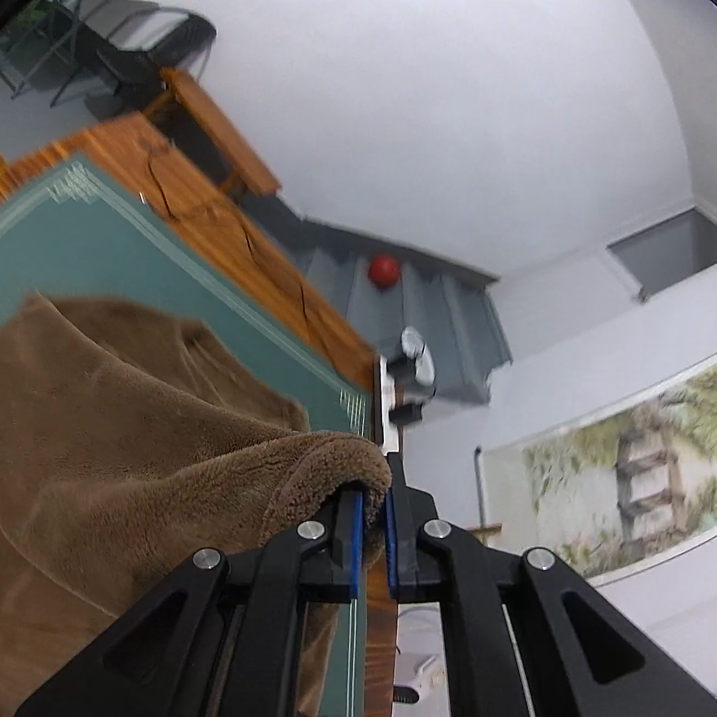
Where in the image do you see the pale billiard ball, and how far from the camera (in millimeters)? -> Not in the image
